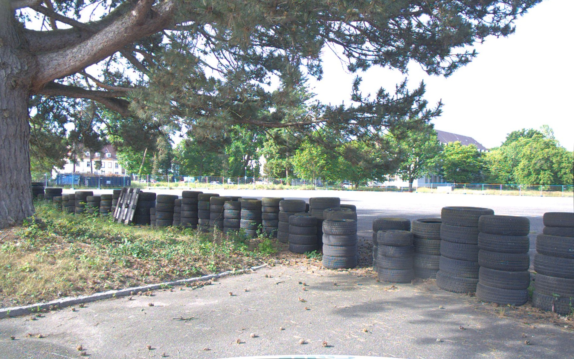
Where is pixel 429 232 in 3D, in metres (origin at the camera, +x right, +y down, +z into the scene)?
(2.16, 0.83, 7.55)

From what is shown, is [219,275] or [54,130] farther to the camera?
[54,130]

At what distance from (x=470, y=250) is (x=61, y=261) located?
583cm

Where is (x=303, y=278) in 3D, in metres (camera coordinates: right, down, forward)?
(0.18, 1.54, 7.64)

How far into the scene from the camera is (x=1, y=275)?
6150 millimetres

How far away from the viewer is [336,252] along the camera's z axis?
8.49m

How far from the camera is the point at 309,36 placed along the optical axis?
4384mm

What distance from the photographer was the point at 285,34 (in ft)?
15.9

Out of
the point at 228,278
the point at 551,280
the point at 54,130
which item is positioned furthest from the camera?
the point at 54,130

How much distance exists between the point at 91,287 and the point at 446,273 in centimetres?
493

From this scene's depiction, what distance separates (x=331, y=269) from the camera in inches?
333

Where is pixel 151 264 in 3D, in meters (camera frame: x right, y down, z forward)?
(-2.14, 1.27, 7.34)

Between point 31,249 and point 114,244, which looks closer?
point 31,249

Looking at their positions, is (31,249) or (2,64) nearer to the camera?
(31,249)

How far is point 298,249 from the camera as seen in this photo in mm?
10029

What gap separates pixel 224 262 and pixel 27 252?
2978 mm

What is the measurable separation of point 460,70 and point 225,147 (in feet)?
24.6

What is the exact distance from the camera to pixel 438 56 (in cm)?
905

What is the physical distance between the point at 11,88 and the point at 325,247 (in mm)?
6673

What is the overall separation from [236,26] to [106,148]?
13.5m

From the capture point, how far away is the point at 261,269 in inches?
325

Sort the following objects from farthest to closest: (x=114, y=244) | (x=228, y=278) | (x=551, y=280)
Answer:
(x=114, y=244), (x=228, y=278), (x=551, y=280)

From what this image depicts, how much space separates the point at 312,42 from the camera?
4.44 m
